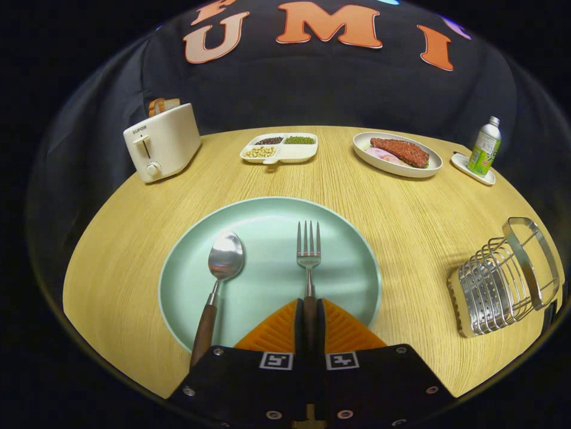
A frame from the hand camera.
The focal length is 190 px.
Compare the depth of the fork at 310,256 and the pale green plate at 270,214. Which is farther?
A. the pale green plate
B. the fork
A. the pale green plate
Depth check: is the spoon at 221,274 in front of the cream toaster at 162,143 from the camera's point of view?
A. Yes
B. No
A. Yes
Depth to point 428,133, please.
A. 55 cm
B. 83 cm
A. 55 cm
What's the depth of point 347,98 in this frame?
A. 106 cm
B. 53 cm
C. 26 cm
B. 53 cm
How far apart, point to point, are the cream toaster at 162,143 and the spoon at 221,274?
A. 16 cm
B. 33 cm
B. 33 cm
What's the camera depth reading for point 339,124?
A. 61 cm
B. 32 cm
A. 61 cm
